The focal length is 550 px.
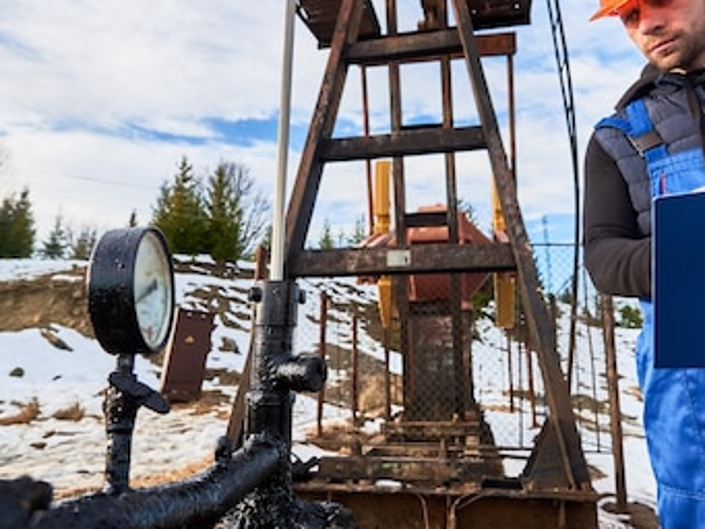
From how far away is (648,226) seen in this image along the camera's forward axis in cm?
203

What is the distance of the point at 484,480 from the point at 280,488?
285cm

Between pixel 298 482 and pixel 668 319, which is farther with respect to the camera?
pixel 298 482

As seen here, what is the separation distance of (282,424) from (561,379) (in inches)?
97.4

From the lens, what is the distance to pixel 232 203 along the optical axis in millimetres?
34608

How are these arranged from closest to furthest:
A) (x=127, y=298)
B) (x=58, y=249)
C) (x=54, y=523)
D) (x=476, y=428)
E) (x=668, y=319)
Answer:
1. (x=54, y=523)
2. (x=127, y=298)
3. (x=668, y=319)
4. (x=476, y=428)
5. (x=58, y=249)

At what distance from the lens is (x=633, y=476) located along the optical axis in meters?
6.46

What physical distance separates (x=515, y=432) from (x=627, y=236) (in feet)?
29.2

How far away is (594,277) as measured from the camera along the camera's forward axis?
2070mm

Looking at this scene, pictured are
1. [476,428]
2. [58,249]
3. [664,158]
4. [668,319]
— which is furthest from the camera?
[58,249]

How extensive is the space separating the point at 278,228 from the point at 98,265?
24.0 inches

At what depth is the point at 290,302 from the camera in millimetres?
1712

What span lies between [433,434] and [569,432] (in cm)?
213

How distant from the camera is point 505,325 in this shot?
6884 mm

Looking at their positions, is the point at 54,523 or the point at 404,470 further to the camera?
the point at 404,470

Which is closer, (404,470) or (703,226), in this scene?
(703,226)

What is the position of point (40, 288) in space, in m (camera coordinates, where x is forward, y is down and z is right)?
(21.39, 0.75, -11.16)

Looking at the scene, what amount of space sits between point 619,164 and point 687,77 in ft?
1.34

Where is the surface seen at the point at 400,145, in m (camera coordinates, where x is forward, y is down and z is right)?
(3.90, -0.87, 0.36)

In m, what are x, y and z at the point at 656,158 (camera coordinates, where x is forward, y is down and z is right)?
(1.99, -0.41, 1.18)

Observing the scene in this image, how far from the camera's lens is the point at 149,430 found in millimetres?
9640

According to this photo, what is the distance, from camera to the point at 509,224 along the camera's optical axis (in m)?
3.76

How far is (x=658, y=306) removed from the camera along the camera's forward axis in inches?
56.3
